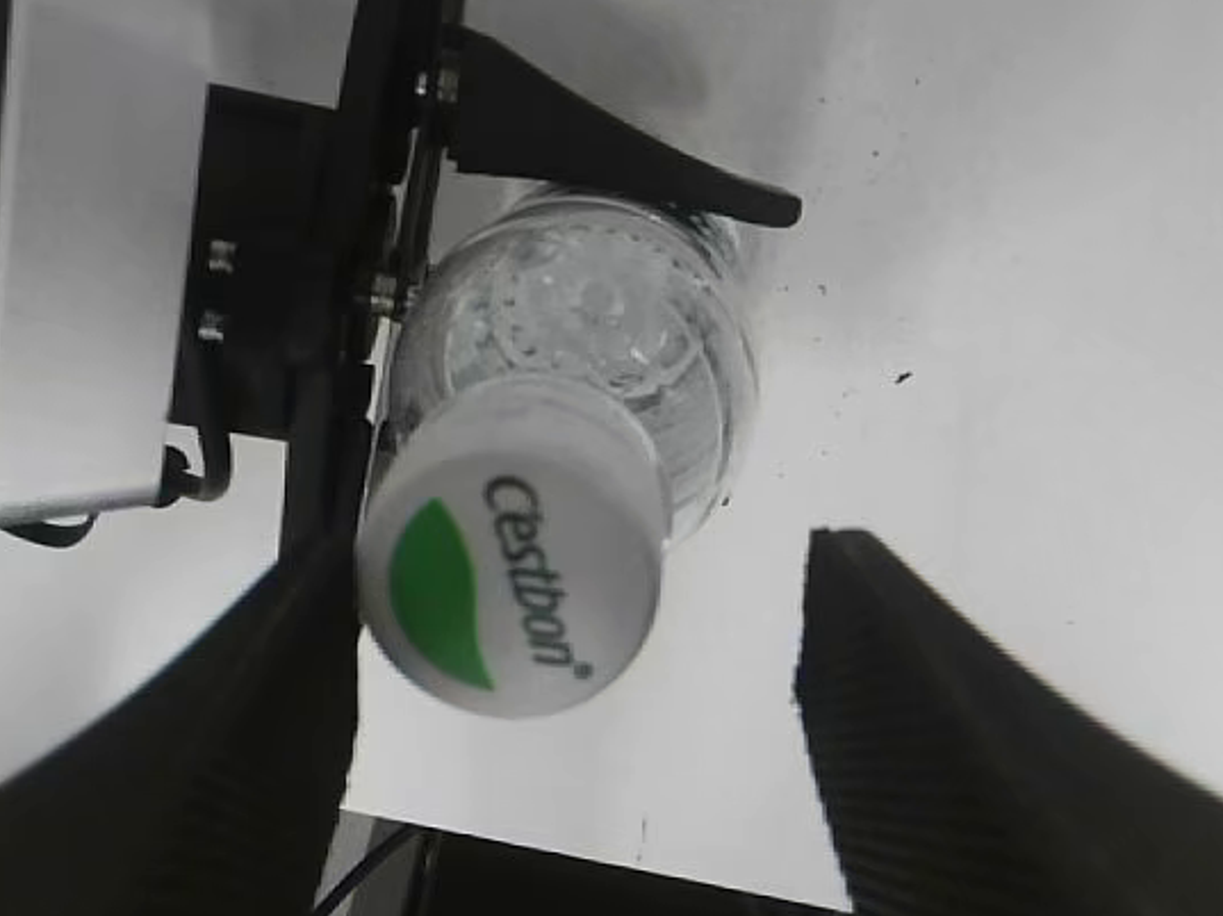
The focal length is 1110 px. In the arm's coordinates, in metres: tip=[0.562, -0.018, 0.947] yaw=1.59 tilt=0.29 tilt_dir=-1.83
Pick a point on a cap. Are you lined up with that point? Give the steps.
Cap: pixel (513, 573)
Spot straight below the gripper: (582, 616)
Offset right in the image ≈ -0.006 m
Offset up in the image ≈ 0.009 m
Image right, in the arm's axes = (cos(yaw), sin(yaw)) = (cos(1.59), sin(1.59)) = (-0.019, 1.000)
Image up, in the arm's axes = (-sin(yaw), cos(yaw)) = (-1.000, -0.019)
Move = offset right × image right + offset up × image up = -0.006 × (-0.019, 1.000) + 0.009 × (-1.000, -0.019) = (-0.009, -0.006) m
Goal = tip + move = (0.562, -0.018) + (-0.009, -0.006) = (0.553, -0.024) m
Distance to move = √((-0.009)² + (-0.006)²) = 0.011 m
Lined up (within 0.02 m)? 0.011 < 0.02, so yes
